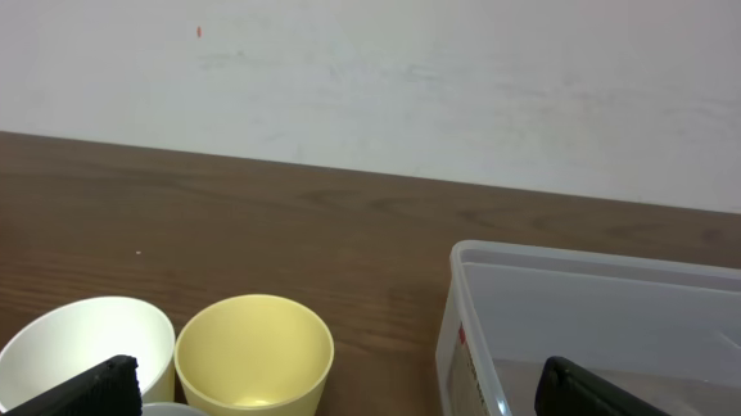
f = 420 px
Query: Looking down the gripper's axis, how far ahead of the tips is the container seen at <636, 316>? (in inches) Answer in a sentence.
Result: The along-axis distance from the fingertips to the container seen at <636, 316> works out to 7.2 in.
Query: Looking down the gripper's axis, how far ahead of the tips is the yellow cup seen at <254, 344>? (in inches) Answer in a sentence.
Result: The along-axis distance from the fingertips to the yellow cup seen at <254, 344> works out to 5.0 in.
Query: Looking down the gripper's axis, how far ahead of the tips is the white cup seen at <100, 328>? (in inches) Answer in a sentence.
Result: The along-axis distance from the fingertips to the white cup seen at <100, 328> works out to 4.5 in.
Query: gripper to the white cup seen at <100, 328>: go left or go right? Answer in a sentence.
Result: Relative to the gripper, the white cup seen at <100, 328> is on the left.
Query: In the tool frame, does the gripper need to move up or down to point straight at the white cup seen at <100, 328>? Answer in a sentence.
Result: In the gripper's frame, pointing straight at the white cup seen at <100, 328> requires the gripper to move down.
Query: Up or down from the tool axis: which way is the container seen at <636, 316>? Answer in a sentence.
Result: In the tool frame, the vertical direction toward the container seen at <636, 316> is down.
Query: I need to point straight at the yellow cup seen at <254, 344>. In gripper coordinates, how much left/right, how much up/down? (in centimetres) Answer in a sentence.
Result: To line the gripper up with the yellow cup seen at <254, 344> in its own frame, it should move 4.7 cm to the left and 9.9 cm down.
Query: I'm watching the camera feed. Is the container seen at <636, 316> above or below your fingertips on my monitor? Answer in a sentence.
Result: In the photo, the container seen at <636, 316> is above the fingertips.
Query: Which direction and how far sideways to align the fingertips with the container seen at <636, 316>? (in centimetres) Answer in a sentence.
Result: Seen from the wrist camera, the container seen at <636, 316> is offset from the fingertips by 22.7 cm to the right.
